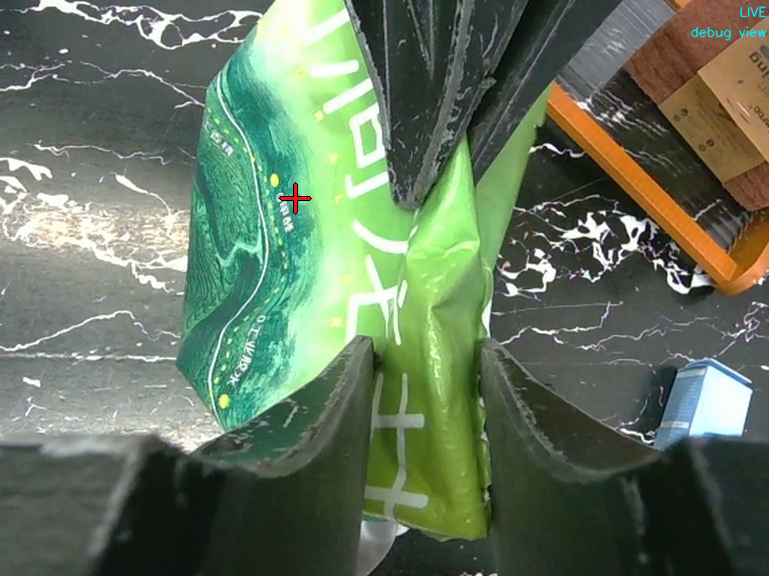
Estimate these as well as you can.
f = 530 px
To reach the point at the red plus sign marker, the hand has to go left.
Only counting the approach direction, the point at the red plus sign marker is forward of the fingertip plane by 5 cm.
